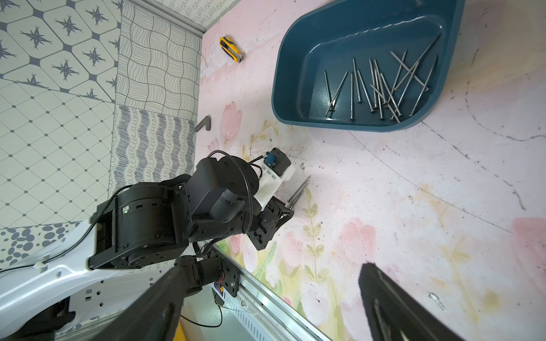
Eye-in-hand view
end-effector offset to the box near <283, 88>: right by 22 mm; up by 49 mm; forward by 325 mm
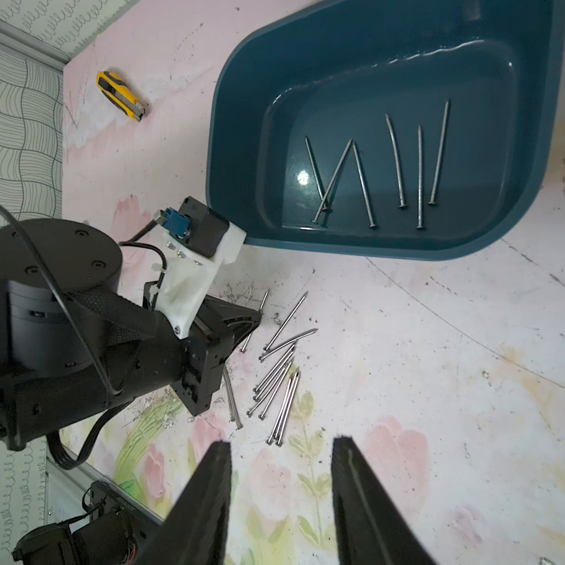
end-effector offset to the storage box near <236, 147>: left by 44 mm; up by 55 mm; forward by 267 mm
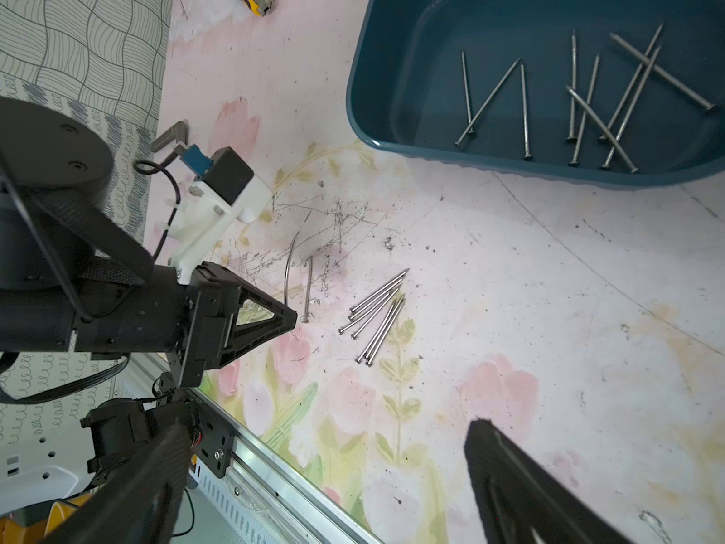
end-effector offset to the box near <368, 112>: right by 38 mm; up by 80 mm; forward by 245 mm
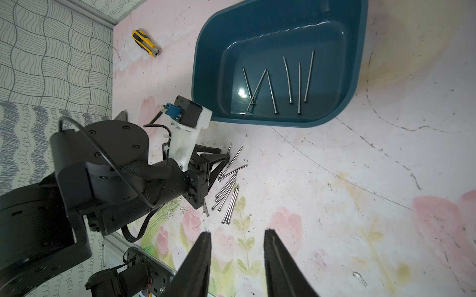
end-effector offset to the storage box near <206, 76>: left by 59 mm; up by 55 mm; forward by 276 mm
